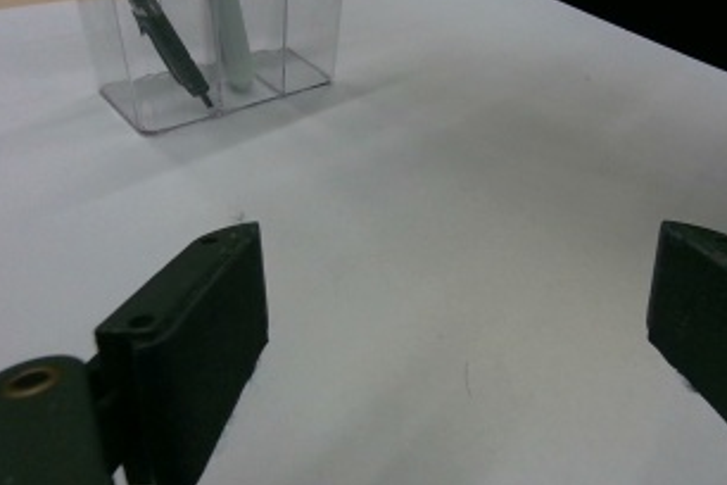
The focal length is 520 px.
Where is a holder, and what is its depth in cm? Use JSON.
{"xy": [210, 3], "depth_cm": 24.3}
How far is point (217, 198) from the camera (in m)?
0.24
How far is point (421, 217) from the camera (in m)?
0.26
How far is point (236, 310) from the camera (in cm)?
8.5
